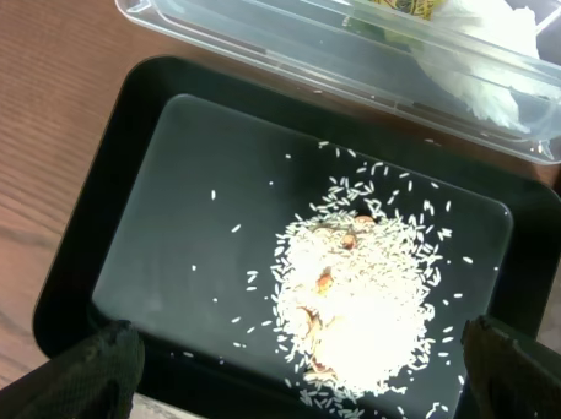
| the black tray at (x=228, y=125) depth (from camera) | 26.8 cm. |
| the black tray lateral offset from jaws | Left 4.7 cm. |
